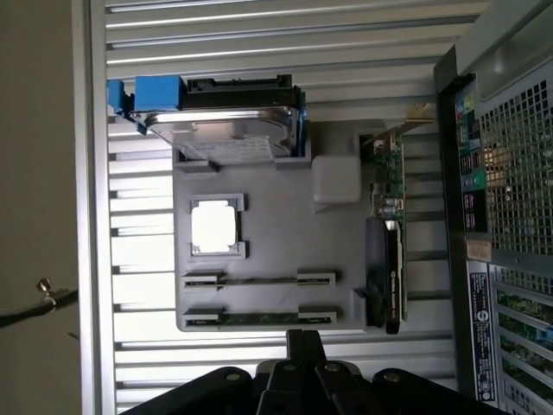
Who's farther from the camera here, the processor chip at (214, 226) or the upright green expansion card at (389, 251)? processor chip
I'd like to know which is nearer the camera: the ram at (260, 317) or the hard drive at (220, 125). hard drive
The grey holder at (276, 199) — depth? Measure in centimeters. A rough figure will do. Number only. 34
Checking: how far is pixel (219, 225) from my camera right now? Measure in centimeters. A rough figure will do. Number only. 33
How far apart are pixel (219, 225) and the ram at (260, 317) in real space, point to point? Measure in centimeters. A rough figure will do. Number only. 10
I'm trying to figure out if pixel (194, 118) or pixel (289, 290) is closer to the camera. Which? pixel (194, 118)
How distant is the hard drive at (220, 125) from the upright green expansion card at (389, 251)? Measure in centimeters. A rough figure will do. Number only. 16
